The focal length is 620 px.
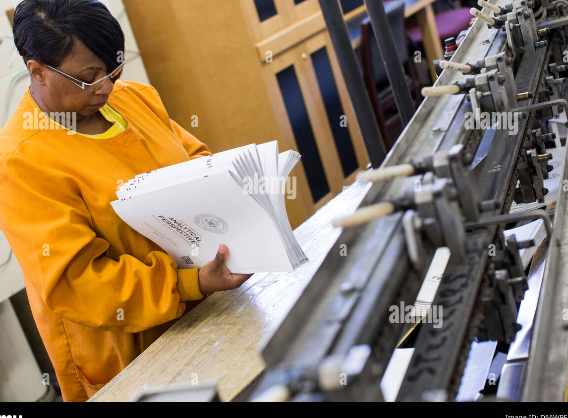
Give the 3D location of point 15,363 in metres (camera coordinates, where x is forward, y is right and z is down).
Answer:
(3.18, -1.39, 0.80)

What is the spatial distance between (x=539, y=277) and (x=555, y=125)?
89 cm

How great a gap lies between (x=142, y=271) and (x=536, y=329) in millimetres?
856

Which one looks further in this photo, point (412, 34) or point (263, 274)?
point (412, 34)

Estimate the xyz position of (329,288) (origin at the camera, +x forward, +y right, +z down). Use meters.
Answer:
(0.89, 0.06, 0.11)

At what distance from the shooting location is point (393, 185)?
3.67 ft

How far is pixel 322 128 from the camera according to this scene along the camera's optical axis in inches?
150

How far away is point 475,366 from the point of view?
4.31 ft

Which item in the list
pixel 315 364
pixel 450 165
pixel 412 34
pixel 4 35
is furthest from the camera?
pixel 412 34

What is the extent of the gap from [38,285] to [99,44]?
568 millimetres

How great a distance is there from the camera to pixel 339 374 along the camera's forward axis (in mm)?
695

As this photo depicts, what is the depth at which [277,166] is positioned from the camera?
1.36m

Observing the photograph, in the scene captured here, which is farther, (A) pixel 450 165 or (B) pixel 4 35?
(B) pixel 4 35

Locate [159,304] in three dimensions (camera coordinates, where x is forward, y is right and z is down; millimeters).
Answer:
(1451, -292, 223)

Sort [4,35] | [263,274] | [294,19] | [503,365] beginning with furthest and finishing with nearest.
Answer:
1. [294,19]
2. [4,35]
3. [263,274]
4. [503,365]

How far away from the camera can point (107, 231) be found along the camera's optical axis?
1493mm

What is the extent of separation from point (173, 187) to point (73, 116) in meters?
0.39

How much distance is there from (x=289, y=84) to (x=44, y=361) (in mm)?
2130

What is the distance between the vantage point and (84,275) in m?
1.38

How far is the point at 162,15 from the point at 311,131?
108 cm

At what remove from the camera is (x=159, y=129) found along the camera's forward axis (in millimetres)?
1727

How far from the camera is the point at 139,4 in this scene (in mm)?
3502

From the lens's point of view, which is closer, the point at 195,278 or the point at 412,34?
the point at 195,278
